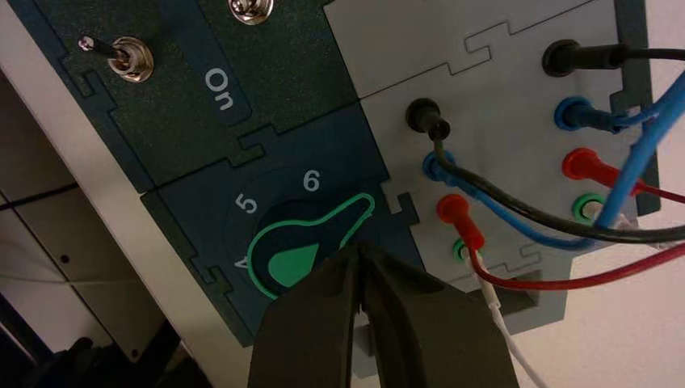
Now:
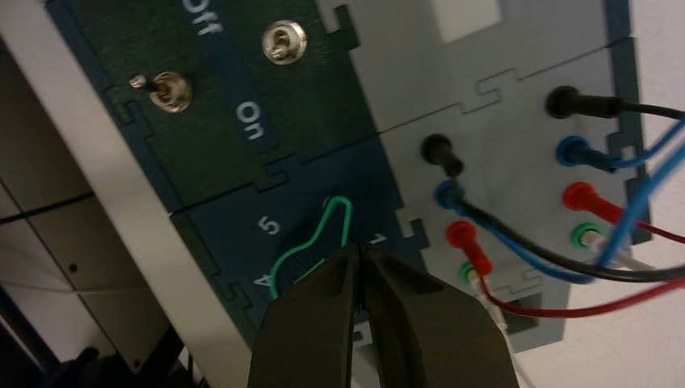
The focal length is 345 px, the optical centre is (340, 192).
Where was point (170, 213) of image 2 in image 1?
[141, 194]
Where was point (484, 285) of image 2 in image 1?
[477, 262]
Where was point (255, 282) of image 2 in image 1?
[236, 264]
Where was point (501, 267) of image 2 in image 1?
[496, 243]
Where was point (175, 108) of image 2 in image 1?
[137, 77]
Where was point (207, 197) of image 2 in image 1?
[178, 175]
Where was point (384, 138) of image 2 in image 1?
[366, 105]
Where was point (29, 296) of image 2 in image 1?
[19, 287]
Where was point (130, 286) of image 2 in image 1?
[125, 276]
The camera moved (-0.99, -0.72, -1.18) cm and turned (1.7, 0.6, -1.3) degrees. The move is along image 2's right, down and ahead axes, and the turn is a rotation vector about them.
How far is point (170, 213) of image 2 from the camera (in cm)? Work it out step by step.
In image 1: (141, 194)
Lens distortion: small
Without the rotation = (141, 194) rotated by (-1.7, -0.6, 1.3) degrees = (136, 200)
Disparity in x = 136 - 170 = -34 px
Pixels from centre = 136 - 340 = -204 px
Depth = (focal length * move right - pixels from centre * move ahead) / disparity = (345 * (-0.99) - (-204) * (-1.18)) / (-34) = (-341.55 - 240.72) / (-34) = -582.27 / (-34) = 17.1 cm
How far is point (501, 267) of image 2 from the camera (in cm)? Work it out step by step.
In image 1: (496, 243)
Lens distortion: small
Without the rotation = (496, 243) rotated by (-1.7, -0.6, 1.3) degrees = (491, 257)
Disparity in x = 491 - 501 = -10 px
Pixels from centre = 491 - 340 = 151 px
Depth = (focal length * move right - pixels from centre * move ahead) / disparity = (345 * (-0.99) - 151 * (-1.18)) / (-10) = (-341.55 - (-178.18)) / (-10) = -163.37 / (-10) = 16.3 cm
